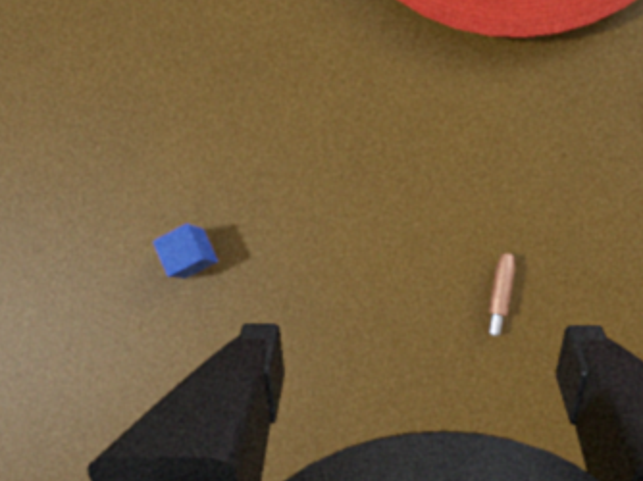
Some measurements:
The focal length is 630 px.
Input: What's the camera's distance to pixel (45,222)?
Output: About 38.3 cm
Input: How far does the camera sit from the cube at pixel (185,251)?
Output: About 34.0 cm
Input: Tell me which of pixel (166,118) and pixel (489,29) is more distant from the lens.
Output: Pixel (166,118)
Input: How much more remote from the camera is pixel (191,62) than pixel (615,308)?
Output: About 6.8 cm
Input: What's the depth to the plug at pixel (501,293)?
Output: About 31.3 cm
